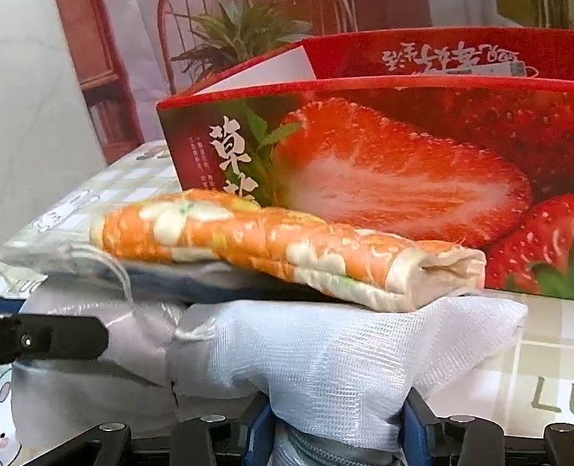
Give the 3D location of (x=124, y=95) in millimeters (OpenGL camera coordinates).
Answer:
(-379, 325, -993)

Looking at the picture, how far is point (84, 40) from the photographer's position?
967 millimetres

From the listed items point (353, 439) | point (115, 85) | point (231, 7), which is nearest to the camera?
point (353, 439)

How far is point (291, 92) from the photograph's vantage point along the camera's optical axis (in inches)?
10.44

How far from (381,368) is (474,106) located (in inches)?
6.19

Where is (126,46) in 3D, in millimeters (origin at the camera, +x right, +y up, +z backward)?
(-356, 412, -909)

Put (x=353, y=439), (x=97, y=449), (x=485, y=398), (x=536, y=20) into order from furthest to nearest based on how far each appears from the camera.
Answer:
(x=536, y=20)
(x=485, y=398)
(x=353, y=439)
(x=97, y=449)

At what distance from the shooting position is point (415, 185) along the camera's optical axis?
255mm

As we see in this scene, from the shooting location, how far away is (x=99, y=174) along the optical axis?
2.069 ft

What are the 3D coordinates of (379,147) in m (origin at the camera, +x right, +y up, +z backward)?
(0.051, 0.049, -0.254)

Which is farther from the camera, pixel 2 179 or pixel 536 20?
pixel 2 179

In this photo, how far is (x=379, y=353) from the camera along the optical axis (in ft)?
0.375

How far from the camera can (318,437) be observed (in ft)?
0.370

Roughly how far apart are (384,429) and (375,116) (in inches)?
7.11

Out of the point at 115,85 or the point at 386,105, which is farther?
the point at 115,85

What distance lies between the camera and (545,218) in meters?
0.222

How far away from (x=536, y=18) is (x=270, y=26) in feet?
1.372

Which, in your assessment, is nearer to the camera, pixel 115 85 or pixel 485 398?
pixel 485 398

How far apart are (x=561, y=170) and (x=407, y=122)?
0.086 metres

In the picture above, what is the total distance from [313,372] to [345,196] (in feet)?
0.599

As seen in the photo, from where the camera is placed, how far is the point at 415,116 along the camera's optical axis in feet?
0.764

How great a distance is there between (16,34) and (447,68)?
1144mm

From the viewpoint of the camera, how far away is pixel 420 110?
22.9 centimetres
